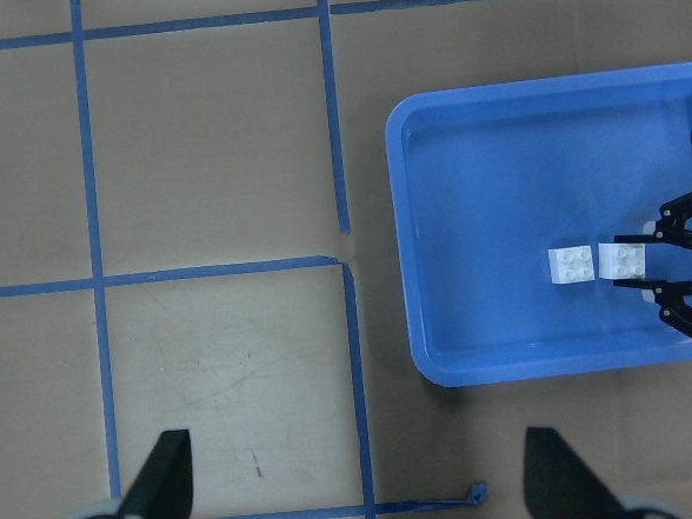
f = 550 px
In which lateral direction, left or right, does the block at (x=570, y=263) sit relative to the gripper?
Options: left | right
right
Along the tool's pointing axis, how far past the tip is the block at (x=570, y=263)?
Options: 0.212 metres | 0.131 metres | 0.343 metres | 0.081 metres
0.343 metres
